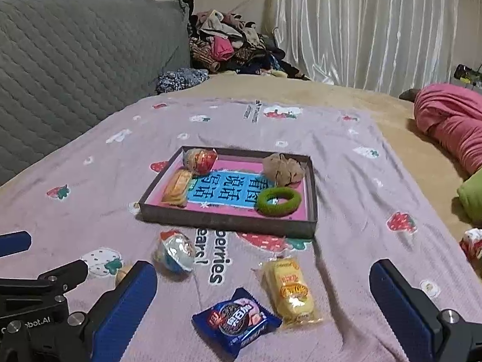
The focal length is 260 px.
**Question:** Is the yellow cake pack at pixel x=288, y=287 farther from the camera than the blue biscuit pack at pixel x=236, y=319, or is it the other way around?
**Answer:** the yellow cake pack

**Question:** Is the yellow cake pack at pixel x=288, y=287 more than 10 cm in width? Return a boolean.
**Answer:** false

